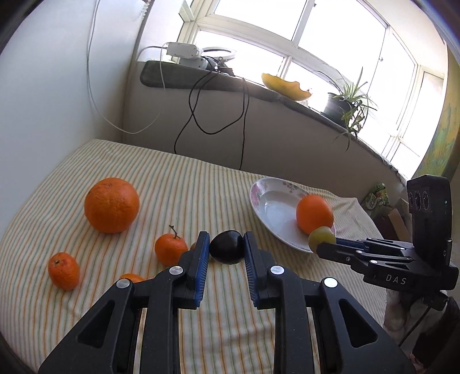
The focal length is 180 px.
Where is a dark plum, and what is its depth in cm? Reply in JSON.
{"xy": [226, 246], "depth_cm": 11.1}
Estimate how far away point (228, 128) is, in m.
0.520
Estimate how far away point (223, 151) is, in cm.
56.8
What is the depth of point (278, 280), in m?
0.071
